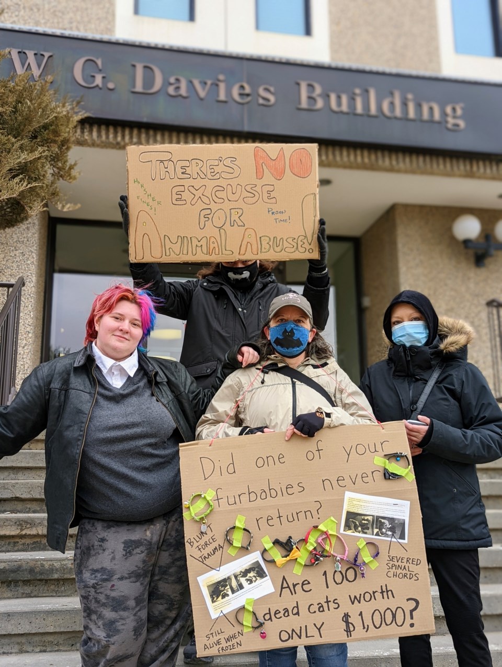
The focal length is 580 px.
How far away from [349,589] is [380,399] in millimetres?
860

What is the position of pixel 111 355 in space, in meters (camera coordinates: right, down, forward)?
(-0.53, 0.09, 2.20)

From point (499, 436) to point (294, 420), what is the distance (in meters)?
0.89

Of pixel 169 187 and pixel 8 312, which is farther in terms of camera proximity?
pixel 8 312

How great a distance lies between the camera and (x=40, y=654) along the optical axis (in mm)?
2971

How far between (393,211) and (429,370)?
485cm

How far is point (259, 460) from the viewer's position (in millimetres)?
2059

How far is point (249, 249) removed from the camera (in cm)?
258

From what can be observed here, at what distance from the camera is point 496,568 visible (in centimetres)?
369

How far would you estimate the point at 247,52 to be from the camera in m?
6.27

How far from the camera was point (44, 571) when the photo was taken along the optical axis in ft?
10.7

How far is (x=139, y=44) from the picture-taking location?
5414 millimetres

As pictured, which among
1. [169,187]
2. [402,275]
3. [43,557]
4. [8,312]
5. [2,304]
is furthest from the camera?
[402,275]

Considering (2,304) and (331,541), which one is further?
(2,304)

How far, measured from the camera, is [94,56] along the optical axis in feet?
17.3

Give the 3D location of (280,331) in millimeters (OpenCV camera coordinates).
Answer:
(118, -6, 2334)

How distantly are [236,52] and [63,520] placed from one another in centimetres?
518

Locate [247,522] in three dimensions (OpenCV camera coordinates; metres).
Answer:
(-0.01, 0.66, 2.02)

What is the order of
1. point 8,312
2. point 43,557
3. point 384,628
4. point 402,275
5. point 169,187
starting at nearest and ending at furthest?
point 384,628
point 169,187
point 43,557
point 8,312
point 402,275

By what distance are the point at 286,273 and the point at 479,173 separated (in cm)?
253

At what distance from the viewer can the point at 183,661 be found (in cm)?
280

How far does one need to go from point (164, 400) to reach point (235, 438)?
1.14ft

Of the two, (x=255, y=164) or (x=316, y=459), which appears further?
(x=255, y=164)
